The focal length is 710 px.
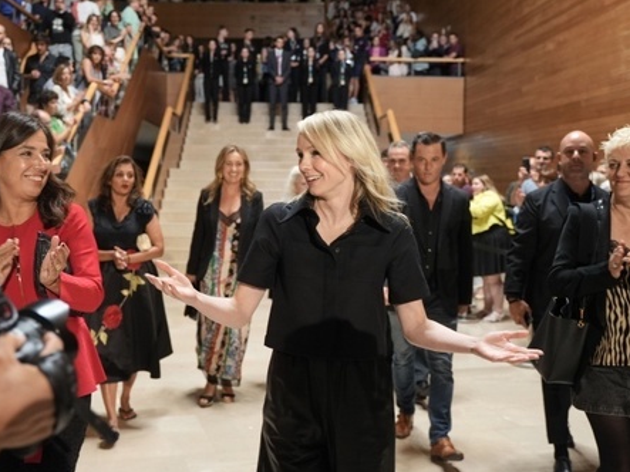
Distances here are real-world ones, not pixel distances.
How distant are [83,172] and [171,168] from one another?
11.3ft

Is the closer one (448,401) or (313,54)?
(448,401)

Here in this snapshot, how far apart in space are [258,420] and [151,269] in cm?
131

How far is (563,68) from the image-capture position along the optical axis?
9.98 m

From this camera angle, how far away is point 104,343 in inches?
164

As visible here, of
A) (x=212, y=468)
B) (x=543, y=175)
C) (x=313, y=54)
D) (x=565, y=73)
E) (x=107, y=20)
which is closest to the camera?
(x=212, y=468)

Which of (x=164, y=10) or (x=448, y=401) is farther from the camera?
(x=164, y=10)

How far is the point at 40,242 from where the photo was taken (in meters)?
2.02

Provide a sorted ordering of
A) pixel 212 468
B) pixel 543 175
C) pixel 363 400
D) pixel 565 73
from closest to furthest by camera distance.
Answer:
pixel 363 400 → pixel 212 468 → pixel 543 175 → pixel 565 73

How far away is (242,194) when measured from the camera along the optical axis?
15.9 ft

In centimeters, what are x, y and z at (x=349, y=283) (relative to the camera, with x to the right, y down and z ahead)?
(10, 14, 205)

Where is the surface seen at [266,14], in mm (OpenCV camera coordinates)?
(-1431, -6530, 20805)

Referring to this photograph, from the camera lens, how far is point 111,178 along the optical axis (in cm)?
430

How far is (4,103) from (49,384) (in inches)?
308

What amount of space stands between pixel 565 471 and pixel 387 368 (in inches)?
78.8

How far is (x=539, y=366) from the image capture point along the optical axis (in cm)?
261

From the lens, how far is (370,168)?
2117 mm

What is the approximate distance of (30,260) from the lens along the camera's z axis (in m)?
2.02

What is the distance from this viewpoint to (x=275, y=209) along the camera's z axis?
2139mm

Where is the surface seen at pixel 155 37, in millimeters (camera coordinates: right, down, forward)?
(-3487, -4342, 15377)

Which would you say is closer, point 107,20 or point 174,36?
point 107,20

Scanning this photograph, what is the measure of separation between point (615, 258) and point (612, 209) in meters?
0.32

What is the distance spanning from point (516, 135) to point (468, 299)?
8.39m
